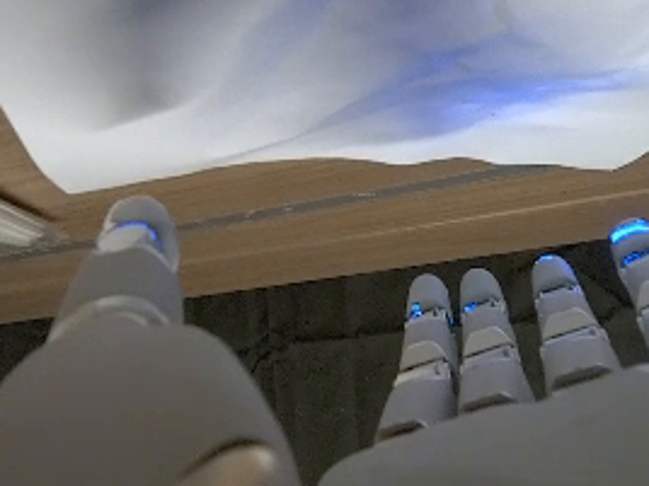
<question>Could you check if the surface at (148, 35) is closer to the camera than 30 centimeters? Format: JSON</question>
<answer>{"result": true}</answer>
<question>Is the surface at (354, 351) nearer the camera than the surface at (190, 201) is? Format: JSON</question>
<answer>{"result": false}</answer>
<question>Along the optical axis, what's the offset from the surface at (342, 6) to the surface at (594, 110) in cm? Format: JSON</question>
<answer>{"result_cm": 7.4}</answer>
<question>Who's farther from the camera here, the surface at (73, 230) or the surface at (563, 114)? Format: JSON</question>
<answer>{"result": "surface at (73, 230)"}</answer>
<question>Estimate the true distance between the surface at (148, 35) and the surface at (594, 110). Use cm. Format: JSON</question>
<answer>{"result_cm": 18.0}</answer>
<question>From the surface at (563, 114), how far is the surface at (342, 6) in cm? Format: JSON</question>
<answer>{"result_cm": 12.6}</answer>
